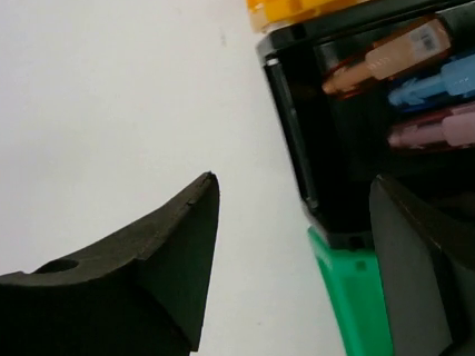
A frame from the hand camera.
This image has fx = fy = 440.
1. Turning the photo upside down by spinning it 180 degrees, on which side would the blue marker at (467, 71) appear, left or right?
left
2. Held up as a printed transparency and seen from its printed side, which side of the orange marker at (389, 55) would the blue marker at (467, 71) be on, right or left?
right
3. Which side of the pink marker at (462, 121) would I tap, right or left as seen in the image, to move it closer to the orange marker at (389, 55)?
right
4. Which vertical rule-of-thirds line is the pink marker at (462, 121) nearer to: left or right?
right
